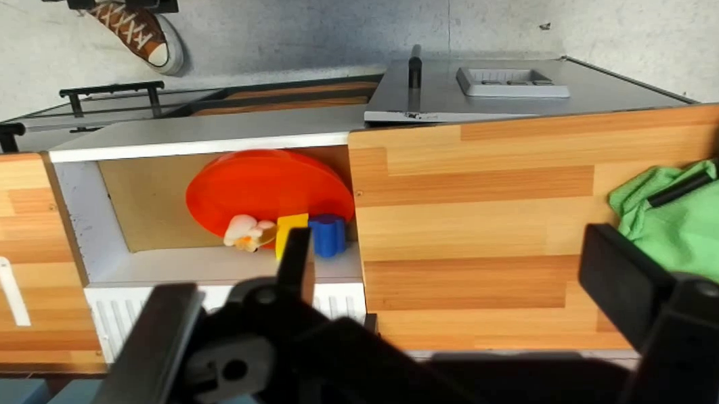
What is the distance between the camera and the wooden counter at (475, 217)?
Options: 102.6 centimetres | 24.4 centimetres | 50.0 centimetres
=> 50.0 centimetres
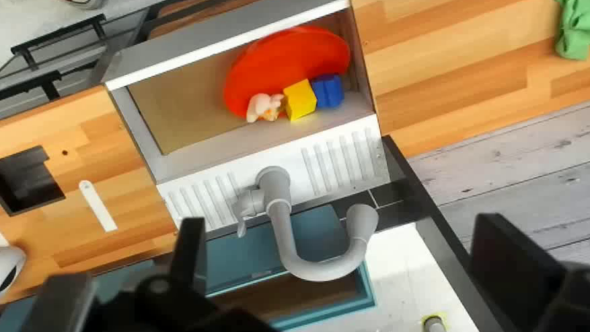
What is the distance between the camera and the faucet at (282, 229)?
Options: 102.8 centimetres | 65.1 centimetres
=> 65.1 centimetres
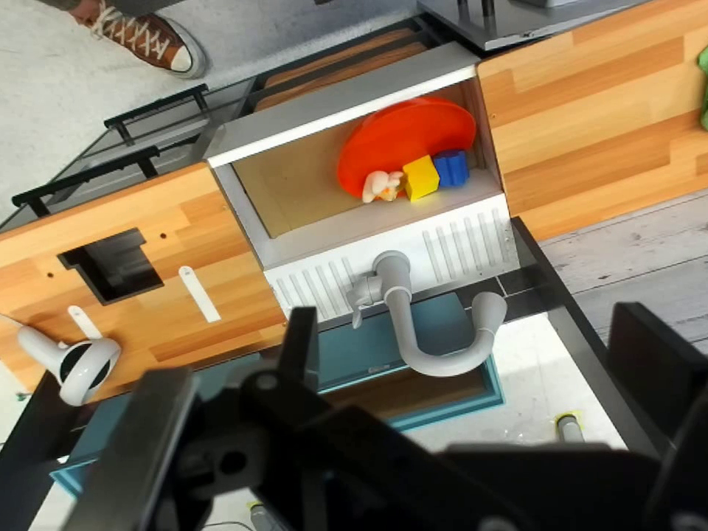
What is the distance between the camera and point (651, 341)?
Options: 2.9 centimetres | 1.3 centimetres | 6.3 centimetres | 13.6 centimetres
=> 13.6 centimetres
